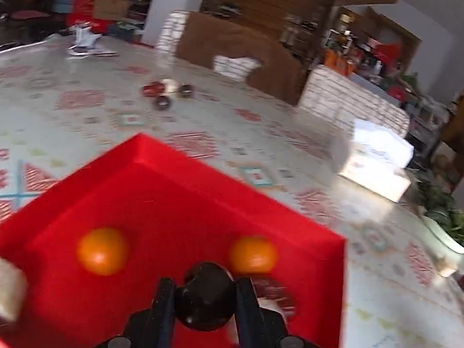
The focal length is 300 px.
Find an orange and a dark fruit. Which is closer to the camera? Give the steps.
Orange: pixel (102, 250), depth ~ 18.5 cm
Dark fruit: pixel (205, 305), depth ~ 10.8 cm
Compare the depths: 10.8 < 18.5
Closer to the camera: dark fruit
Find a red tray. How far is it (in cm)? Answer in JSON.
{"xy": [180, 212], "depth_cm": 27.4}
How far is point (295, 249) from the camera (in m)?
0.28
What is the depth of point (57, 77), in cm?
43.6
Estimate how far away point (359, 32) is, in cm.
259.2
